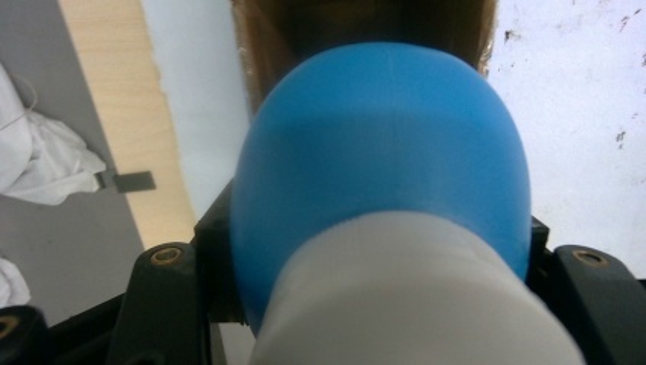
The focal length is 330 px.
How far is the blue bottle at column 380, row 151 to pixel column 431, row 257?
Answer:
2.7 centimetres
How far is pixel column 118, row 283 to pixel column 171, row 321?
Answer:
141.2 centimetres
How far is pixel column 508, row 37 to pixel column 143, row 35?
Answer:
31.7 centimetres
